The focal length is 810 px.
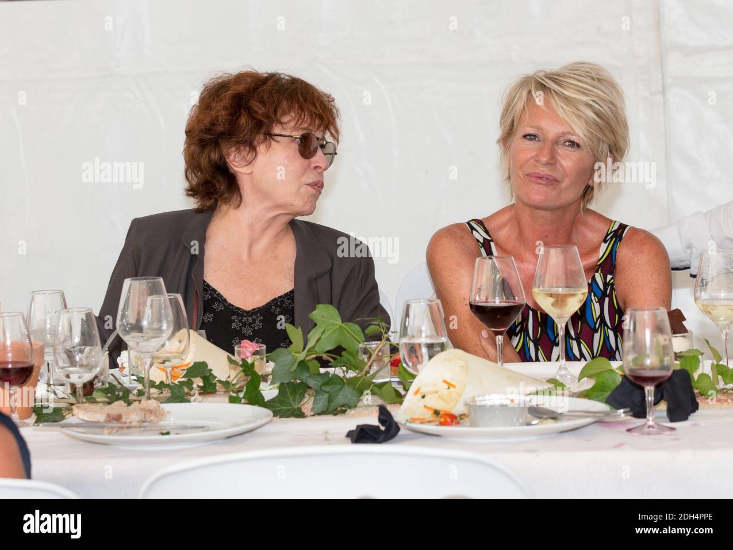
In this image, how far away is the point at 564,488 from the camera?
1.03 meters

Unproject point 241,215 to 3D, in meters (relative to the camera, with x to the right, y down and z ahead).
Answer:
(-0.42, -0.20, 2.70)

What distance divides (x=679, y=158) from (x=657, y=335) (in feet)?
8.84

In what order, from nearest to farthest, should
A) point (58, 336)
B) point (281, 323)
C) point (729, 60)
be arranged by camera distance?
point (58, 336) < point (281, 323) < point (729, 60)

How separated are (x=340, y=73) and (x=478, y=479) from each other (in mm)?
3107

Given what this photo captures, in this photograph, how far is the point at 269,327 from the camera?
2.52 metres

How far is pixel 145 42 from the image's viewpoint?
3.80 meters

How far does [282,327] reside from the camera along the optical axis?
2538mm

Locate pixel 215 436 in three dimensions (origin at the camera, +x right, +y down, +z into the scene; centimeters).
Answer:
(-22, 23, 116)

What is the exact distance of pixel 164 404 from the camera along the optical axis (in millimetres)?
1413

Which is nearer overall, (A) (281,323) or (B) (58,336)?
(B) (58,336)

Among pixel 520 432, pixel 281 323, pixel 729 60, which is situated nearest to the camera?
pixel 520 432

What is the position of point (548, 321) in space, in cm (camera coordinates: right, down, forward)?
(54, 14, 237)

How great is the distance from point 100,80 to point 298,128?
64.7 inches

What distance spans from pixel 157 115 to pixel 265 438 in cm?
291

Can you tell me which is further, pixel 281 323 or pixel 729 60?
pixel 729 60

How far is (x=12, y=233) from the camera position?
3941 mm

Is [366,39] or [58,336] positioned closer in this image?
[58,336]

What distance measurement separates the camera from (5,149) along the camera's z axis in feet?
12.8

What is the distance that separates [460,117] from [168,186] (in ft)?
4.68

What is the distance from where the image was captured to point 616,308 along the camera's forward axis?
2352mm

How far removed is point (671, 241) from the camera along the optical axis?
2.46 metres
